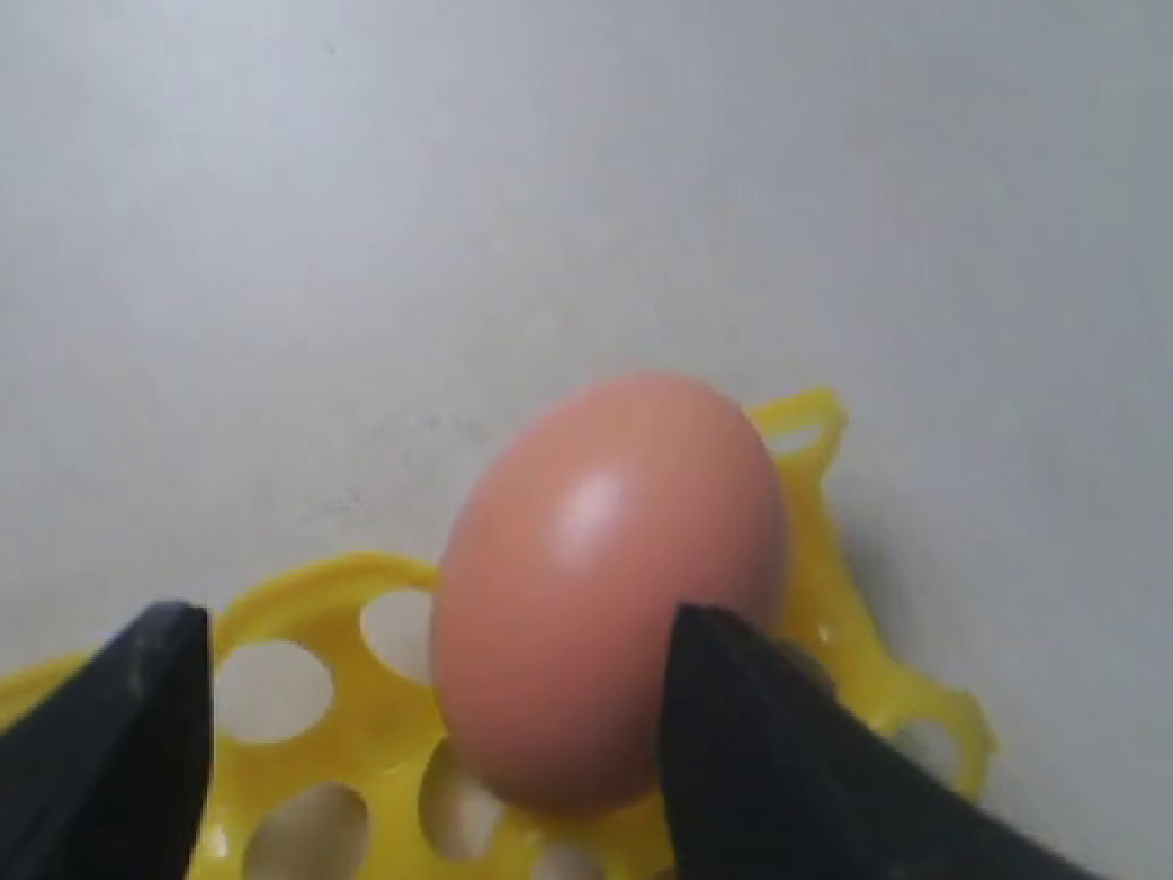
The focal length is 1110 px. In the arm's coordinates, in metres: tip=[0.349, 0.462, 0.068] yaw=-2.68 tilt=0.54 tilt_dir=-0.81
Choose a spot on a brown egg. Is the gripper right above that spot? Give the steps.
Brown egg: at (629, 507)
Going straight down, the gripper lands at: (461, 672)
Offset right in the image ≈ 0.020 m
Offset up in the image ≈ 0.019 m
Image right, in the arm's axes = (cos(yaw), sin(yaw)) = (cos(-2.68), sin(-2.68)) = (-0.895, -0.445)
Image up, in the arm's axes = (-sin(yaw), cos(yaw)) = (0.445, -0.895)
Move = offset right * image right + offset up * image up = 0.020 * (-0.895, -0.445) + 0.019 * (0.445, -0.895) = (-0.009, -0.026) m
Goal = tip + move = (0.349, 0.462) + (-0.009, -0.026) = (0.340, 0.436) m
Length of the move = sqrt((-0.009)^2 + (-0.026)^2) = 0.028 m
Lined up (within 0.02 m)? 0.028 >= 0.02, so no
